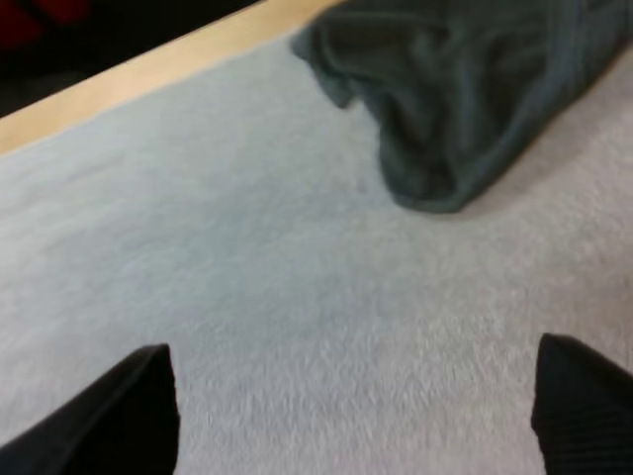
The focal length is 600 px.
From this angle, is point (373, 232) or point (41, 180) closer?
point (373, 232)

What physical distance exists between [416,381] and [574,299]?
9.9 cm

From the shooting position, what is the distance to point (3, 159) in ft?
2.01

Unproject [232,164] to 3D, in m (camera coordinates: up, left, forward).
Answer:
(0.065, 0.072, 0.477)

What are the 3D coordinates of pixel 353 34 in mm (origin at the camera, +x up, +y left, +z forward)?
(159, -22, 452)

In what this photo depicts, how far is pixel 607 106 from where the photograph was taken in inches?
14.29

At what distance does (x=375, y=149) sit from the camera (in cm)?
42.2

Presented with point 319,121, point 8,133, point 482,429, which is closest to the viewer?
point 482,429

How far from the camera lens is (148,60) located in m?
0.57

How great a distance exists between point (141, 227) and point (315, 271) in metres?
0.17

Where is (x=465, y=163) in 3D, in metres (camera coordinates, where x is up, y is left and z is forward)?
(0.053, -0.091, 0.387)

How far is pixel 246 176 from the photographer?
466mm

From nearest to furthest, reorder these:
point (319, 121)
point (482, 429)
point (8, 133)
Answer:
point (482, 429)
point (319, 121)
point (8, 133)

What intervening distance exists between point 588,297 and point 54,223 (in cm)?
44.7

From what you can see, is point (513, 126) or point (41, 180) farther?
point (41, 180)

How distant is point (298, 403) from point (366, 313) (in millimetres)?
72

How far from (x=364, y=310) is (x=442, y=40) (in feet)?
0.63

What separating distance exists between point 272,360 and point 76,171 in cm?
28.8

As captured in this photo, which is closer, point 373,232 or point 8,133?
point 373,232

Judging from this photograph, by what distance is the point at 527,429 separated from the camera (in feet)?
1.05

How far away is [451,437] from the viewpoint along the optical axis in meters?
0.34

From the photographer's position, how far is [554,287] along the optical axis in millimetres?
340

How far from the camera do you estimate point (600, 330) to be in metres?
0.32
